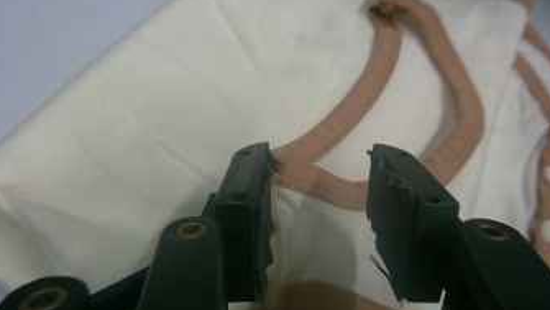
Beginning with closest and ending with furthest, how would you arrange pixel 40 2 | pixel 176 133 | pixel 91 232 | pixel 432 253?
pixel 432 253 < pixel 91 232 < pixel 176 133 < pixel 40 2

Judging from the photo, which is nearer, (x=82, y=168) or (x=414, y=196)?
(x=414, y=196)

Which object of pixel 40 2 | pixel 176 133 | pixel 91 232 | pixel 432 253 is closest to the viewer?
pixel 432 253

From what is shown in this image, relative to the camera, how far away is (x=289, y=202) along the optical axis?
0.130 meters

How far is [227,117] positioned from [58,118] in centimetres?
6.1

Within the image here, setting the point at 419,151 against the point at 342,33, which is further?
the point at 342,33

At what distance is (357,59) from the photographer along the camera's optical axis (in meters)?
0.171

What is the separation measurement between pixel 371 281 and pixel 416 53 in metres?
0.119

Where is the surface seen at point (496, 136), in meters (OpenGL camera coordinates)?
(0.104, 0.008, -0.162)

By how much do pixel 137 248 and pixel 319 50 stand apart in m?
0.117

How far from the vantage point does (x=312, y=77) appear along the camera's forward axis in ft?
0.529

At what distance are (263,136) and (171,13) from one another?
0.248ft

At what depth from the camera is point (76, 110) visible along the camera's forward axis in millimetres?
135

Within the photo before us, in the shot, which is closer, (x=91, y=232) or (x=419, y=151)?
(x=91, y=232)

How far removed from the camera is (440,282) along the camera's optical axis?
0.245 ft

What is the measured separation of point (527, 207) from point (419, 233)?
0.105 metres

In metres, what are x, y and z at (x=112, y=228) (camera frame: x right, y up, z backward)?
(-0.053, -0.024, -0.117)

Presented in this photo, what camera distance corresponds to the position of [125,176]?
126 mm

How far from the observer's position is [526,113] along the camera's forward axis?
0.172 m

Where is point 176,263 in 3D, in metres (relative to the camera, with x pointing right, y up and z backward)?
(-0.017, -0.019, -0.062)

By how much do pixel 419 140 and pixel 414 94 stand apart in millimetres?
26

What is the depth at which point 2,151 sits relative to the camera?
124 mm

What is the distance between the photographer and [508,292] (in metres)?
0.052
